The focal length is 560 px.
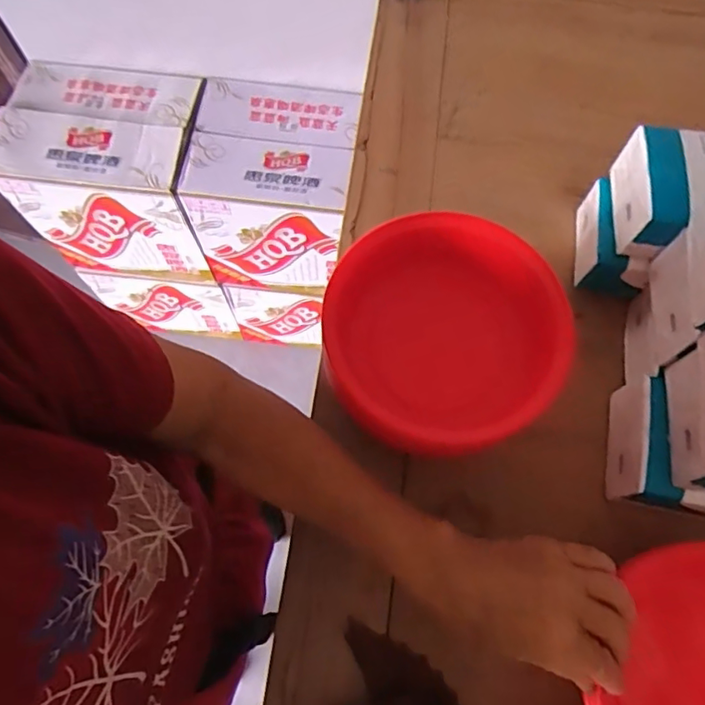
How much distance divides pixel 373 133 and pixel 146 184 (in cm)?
44.0

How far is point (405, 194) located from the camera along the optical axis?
552 mm

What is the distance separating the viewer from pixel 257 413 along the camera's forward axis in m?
0.357

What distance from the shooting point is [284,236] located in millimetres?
917

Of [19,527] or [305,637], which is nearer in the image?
[19,527]

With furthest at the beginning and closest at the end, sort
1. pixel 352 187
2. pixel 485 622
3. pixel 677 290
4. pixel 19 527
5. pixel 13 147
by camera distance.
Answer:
pixel 13 147
pixel 352 187
pixel 677 290
pixel 485 622
pixel 19 527

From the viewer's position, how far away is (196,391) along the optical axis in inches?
14.07

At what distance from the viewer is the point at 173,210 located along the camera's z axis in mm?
887

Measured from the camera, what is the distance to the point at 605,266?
0.459m

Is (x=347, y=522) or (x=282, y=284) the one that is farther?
(x=282, y=284)

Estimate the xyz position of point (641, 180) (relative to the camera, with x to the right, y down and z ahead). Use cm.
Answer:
(22.2, -13.2, 43.0)

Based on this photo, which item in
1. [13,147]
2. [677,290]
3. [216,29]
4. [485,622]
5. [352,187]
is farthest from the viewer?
[216,29]

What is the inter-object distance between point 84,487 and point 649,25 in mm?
746

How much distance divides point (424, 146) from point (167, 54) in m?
0.713

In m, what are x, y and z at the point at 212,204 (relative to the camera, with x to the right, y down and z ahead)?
(-0.216, -0.227, 0.858)

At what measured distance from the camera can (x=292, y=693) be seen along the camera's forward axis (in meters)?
0.390

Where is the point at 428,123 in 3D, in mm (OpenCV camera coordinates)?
(78, -234, 573)

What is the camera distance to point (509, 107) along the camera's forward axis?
56.9 centimetres

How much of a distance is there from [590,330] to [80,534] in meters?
0.417

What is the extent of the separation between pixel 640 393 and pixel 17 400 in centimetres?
40.9

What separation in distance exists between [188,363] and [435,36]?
0.465 m

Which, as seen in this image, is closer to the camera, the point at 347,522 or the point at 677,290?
the point at 347,522

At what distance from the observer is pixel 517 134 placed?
563 mm
